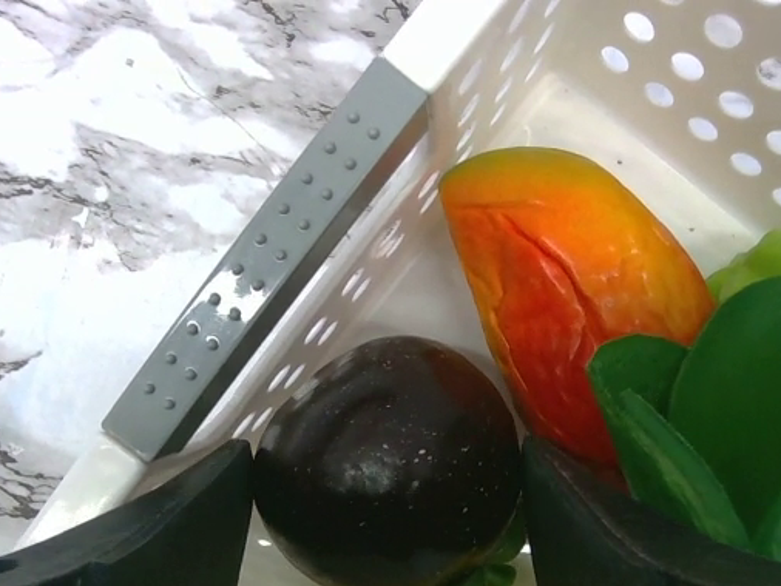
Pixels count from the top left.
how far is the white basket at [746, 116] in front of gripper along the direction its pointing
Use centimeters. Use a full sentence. Ignoring sideways offset, the white basket at [746, 116] is ahead of the fingertips along the tool axis by 6.1 centimeters.
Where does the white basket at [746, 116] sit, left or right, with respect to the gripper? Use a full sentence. With the gripper as reference, the white basket at [746, 116] sits to the right.
